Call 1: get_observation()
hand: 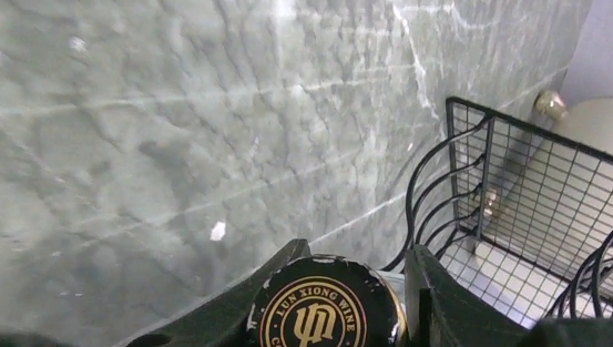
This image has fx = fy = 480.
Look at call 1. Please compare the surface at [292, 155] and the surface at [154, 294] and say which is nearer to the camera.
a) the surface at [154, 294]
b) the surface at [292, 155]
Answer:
a
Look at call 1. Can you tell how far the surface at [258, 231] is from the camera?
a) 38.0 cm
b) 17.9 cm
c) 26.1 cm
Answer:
b
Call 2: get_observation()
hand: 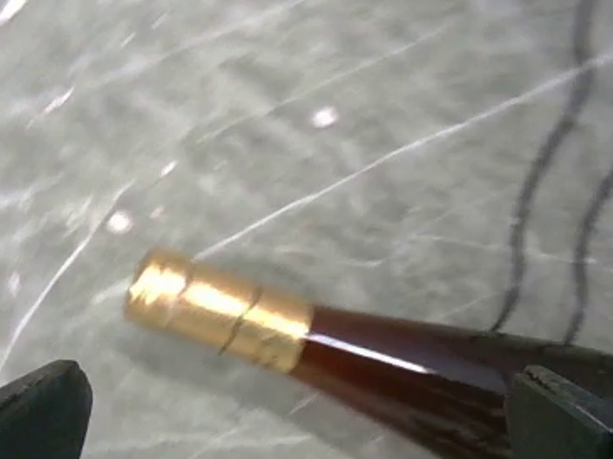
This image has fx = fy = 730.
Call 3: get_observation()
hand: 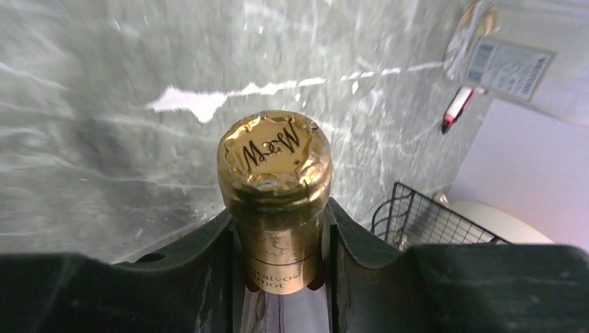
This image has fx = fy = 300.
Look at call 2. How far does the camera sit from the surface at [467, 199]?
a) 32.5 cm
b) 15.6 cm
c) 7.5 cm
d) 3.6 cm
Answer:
a
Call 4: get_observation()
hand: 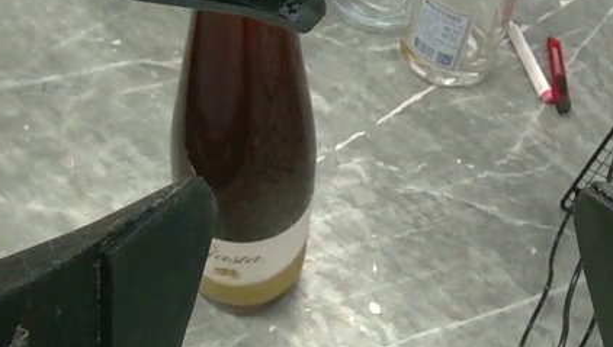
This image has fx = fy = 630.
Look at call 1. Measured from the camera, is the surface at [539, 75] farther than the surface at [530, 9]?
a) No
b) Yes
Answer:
b
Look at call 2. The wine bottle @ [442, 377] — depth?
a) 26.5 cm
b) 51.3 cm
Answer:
a
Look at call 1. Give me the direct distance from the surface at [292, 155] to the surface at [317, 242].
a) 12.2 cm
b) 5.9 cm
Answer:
b
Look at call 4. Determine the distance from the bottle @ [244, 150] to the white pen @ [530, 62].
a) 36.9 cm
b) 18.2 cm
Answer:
a
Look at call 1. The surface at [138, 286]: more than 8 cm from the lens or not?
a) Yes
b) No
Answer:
a
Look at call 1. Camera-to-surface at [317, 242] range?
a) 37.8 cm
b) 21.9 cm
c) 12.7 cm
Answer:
b
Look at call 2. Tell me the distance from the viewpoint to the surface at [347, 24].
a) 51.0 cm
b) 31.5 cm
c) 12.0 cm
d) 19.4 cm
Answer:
b
